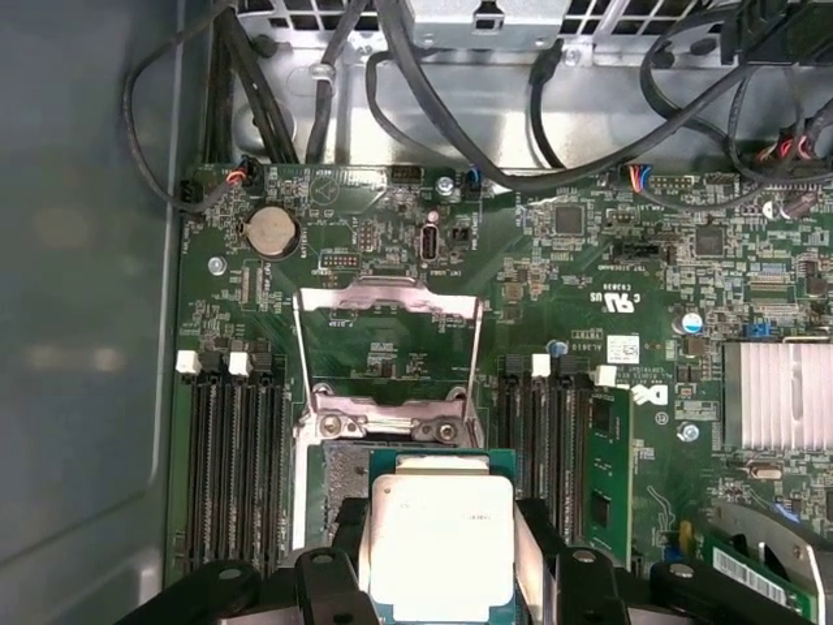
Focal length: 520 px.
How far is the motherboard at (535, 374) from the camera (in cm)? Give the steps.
Real size ≈ 24.9 cm
Edge pixels: (177, 374), (820, 374)
Size in the image = 820 - 177 = 643 px
Distance = focal length · real size / size in the image = 520 · 24.9 / 643 = 20.1 cm
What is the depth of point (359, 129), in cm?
23.3
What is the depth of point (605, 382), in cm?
18.9
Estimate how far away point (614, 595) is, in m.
0.093
